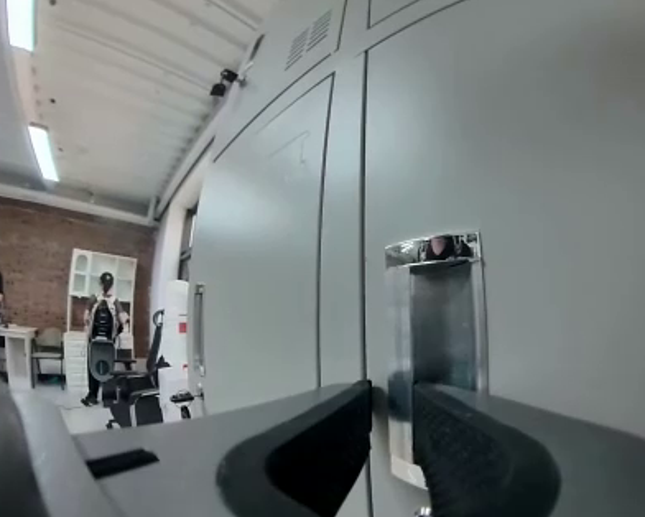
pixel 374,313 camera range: 10.5 cm
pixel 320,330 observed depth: 13.0 cm
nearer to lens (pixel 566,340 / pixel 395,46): pixel 566,340
